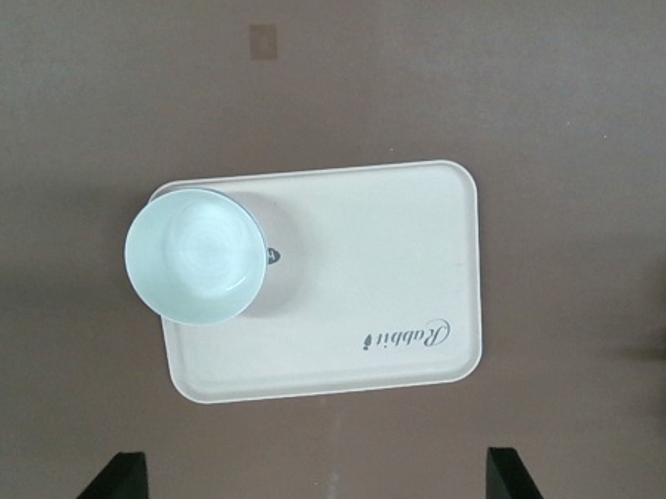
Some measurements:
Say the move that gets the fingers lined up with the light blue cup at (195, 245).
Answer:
Shift 13.7 cm left and 2.9 cm up.
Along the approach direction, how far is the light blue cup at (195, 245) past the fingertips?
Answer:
About 36.4 cm along the axis.
